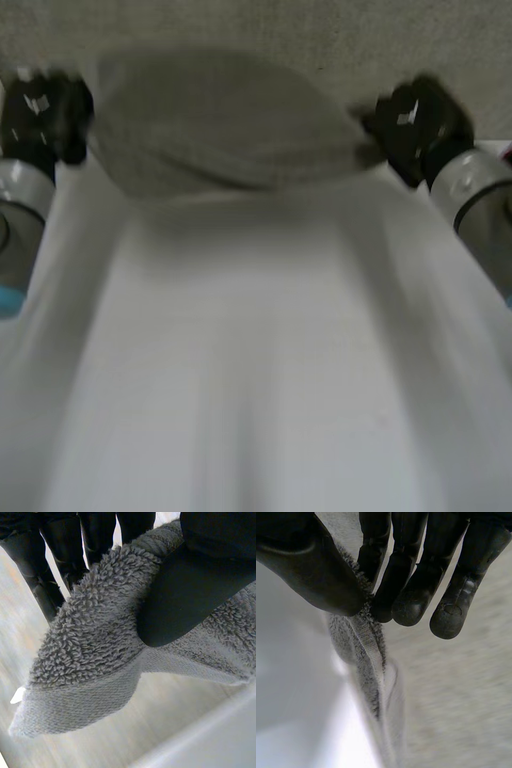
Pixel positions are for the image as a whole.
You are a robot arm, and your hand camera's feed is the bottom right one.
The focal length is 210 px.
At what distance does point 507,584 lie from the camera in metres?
0.540

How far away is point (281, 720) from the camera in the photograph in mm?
404

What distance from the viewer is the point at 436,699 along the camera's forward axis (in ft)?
1.843

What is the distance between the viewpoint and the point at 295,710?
435 millimetres

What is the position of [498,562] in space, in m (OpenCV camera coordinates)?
(0.298, -0.203, 0.550)

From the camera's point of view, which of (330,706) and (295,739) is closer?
(295,739)

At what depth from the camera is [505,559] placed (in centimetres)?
54.5

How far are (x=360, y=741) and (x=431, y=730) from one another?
0.638 feet

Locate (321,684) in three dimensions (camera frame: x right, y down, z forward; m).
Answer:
(-0.161, 0.114, 0.535)

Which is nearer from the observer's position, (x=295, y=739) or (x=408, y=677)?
(x=295, y=739)

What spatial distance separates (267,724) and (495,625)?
556 millimetres

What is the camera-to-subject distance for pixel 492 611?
0.543 meters

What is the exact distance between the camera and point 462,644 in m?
0.556

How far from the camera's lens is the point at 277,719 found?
0.397 meters

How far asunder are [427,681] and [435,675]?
26 mm

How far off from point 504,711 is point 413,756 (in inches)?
10.19
